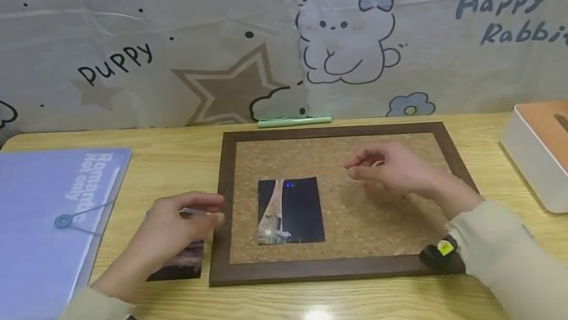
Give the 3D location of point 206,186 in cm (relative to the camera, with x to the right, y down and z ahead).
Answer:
(-12.2, 4.5, 65.8)

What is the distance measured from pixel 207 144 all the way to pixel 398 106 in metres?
0.361

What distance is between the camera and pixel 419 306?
533 millimetres

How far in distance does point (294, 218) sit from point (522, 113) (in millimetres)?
401

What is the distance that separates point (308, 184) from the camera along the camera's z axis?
65.8cm

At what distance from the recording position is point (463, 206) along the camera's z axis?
18.35 inches

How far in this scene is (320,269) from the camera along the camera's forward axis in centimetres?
56.2

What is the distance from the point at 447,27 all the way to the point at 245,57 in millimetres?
327

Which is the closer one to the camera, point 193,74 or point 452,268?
point 452,268

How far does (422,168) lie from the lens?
1.632 ft

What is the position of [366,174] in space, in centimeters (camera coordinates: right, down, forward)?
(10.8, 2.1, 54.3)

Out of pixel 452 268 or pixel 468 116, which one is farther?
pixel 468 116

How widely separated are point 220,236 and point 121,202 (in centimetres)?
17.9

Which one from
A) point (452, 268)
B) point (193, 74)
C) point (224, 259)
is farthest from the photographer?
point (193, 74)

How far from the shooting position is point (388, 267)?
0.562 m

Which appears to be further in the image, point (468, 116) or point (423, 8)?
point (468, 116)

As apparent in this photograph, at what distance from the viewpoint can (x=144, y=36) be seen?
621mm

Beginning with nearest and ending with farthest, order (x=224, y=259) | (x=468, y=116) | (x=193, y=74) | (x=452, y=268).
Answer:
(x=452, y=268), (x=224, y=259), (x=193, y=74), (x=468, y=116)

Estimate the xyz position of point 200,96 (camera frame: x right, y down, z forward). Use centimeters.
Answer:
(-14.8, -12.5, 71.9)

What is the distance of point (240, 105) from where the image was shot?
74.5 cm

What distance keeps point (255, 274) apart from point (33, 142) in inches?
20.56

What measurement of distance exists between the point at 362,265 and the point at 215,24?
1.442ft

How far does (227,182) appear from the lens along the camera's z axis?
66.6 cm
